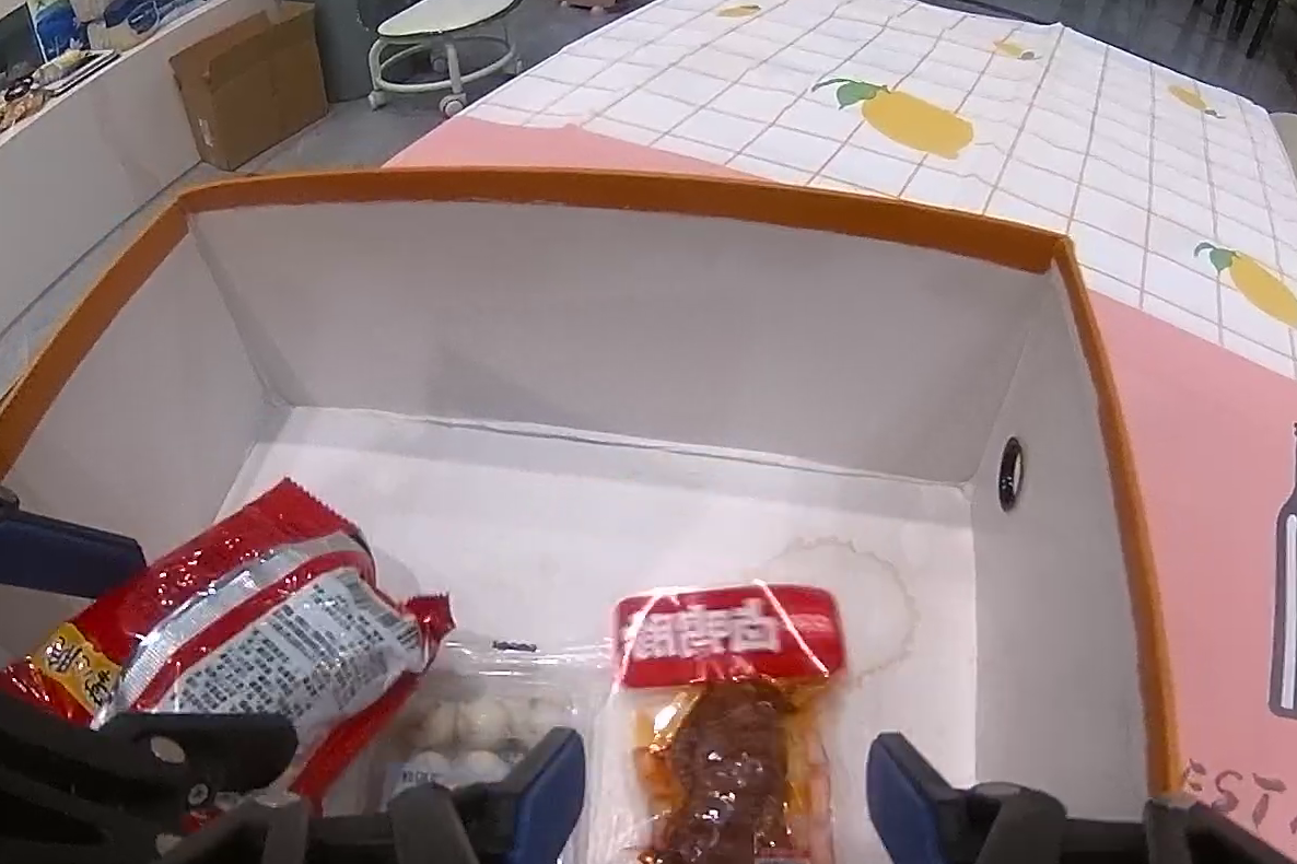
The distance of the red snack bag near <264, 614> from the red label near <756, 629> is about 5.3 inches.
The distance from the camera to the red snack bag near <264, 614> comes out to 6.8 inches.
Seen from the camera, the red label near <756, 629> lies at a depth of 9.3 inches.
